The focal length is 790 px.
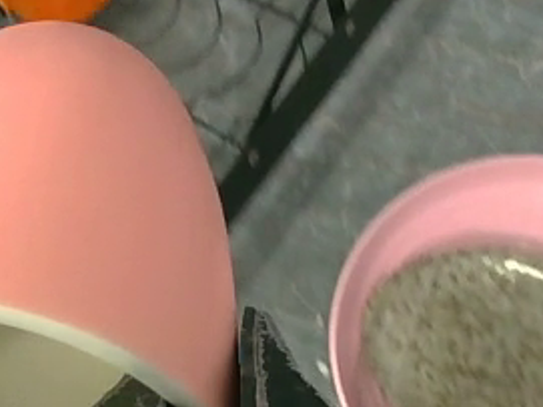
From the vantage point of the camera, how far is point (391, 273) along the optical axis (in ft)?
1.445

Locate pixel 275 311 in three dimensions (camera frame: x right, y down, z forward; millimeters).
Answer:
(2, 64, 462)

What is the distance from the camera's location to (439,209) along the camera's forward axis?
44.6 cm

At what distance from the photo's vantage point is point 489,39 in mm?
496

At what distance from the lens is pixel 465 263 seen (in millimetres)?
433

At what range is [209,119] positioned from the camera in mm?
519

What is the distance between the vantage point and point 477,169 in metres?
0.439

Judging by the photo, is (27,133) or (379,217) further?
(379,217)

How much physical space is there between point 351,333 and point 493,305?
0.077 metres

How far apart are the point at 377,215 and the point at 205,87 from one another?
0.488 feet

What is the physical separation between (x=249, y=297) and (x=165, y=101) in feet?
1.051

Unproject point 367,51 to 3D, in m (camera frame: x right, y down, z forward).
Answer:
(0.061, -0.098, 0.511)

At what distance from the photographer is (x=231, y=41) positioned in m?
0.537

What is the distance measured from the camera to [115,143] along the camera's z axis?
0.129m

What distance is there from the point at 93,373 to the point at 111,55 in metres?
0.067

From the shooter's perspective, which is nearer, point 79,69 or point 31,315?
point 31,315

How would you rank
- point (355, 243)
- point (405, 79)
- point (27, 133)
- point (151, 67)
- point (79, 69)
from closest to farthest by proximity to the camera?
1. point (27, 133)
2. point (79, 69)
3. point (151, 67)
4. point (355, 243)
5. point (405, 79)

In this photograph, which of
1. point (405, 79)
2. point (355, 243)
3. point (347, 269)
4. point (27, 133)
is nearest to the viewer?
point (27, 133)

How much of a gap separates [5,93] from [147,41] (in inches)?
17.07

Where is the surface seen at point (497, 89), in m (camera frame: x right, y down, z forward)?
(0.137, -0.069, 0.483)

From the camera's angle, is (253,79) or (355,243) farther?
(253,79)

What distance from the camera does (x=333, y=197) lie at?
48.1 cm

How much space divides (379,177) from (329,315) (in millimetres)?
90
